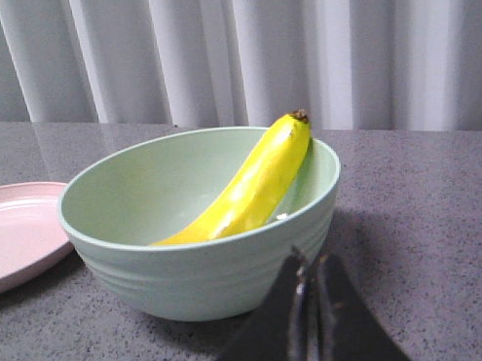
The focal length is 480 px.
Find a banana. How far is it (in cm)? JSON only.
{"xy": [253, 193], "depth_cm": 36.9}
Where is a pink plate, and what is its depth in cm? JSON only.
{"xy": [30, 241], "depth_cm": 44.5}
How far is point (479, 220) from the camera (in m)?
0.448
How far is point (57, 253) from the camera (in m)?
0.394
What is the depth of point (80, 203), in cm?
34.1
